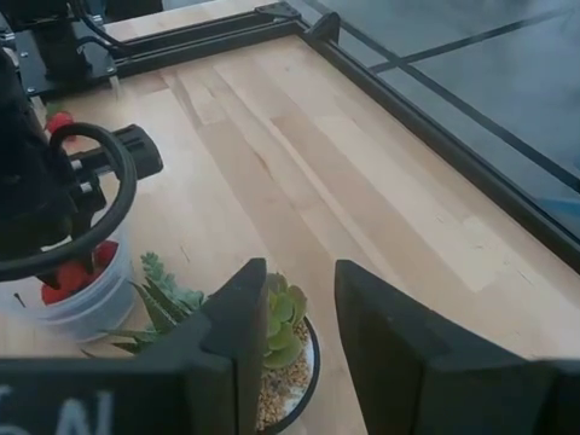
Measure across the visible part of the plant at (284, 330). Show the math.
Actual span ≈ 5.8 cm
Edge pixels: (284, 366), (286, 278)
Span in the image = √((286 − 284)² + (366 − 278)²) = 88 px
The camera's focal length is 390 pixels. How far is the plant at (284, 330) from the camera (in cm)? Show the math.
Depth = focal length × actual span ÷ span in the image = 390 × 5.8 ÷ 88 = 25.7 cm
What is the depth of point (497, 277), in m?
0.358
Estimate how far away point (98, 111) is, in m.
0.528
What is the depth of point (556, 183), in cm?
176.1
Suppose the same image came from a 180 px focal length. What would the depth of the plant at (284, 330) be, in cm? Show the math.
Depth = focal length × actual span ÷ span in the image = 180 × 5.8 ÷ 88 = 11.9 cm
